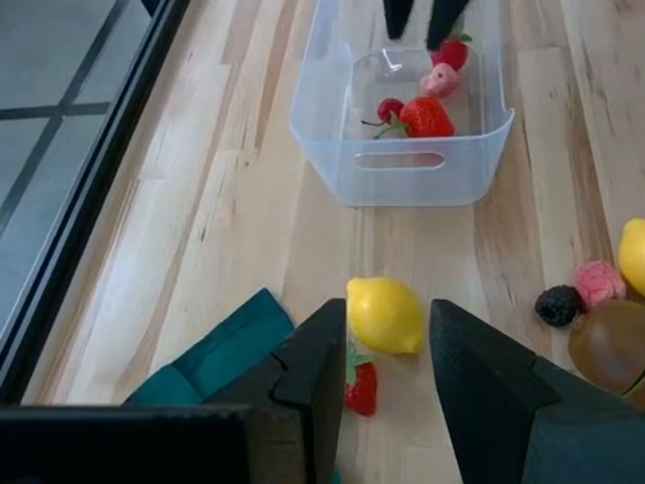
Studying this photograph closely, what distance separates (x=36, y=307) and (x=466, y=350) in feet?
1.209

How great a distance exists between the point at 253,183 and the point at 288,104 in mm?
90

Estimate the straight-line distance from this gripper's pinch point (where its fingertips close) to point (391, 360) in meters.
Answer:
0.178

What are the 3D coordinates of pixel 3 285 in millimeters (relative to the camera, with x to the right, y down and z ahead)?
(-1124, 155, 1616)

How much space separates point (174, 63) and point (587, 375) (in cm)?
47.7

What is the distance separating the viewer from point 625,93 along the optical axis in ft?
1.064

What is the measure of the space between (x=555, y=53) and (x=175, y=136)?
352 mm

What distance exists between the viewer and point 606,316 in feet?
0.721

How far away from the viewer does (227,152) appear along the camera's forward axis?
0.397 metres

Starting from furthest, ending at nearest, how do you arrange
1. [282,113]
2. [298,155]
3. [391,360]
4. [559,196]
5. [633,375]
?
[282,113], [298,155], [559,196], [391,360], [633,375]

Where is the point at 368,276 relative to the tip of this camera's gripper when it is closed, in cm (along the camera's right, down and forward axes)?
(1.4, 0.4, 19.9)

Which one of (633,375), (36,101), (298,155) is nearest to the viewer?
(633,375)

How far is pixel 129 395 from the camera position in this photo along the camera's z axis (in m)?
0.309

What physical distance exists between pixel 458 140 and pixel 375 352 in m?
0.143

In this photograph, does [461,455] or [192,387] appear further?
[192,387]

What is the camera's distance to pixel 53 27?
2.420m

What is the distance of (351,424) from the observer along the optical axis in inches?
10.37

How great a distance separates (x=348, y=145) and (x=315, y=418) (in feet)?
0.771

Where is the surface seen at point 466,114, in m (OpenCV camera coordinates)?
(0.120, -0.105, 0.352)

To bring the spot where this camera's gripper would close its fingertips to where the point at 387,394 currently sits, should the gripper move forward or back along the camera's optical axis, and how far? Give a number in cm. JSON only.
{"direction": "forward", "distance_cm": 15.8}

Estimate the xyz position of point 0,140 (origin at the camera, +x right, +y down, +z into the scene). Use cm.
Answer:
(-142.4, -45.0, 203.7)

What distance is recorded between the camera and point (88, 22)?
236.8 cm

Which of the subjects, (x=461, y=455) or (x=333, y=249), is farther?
(x=333, y=249)

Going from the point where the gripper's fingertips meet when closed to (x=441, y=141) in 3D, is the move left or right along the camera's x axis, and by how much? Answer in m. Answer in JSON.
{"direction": "right", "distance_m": 0.053}

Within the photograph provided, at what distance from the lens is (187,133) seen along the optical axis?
42.2 cm

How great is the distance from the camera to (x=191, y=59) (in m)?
0.476

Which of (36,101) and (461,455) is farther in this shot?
(36,101)
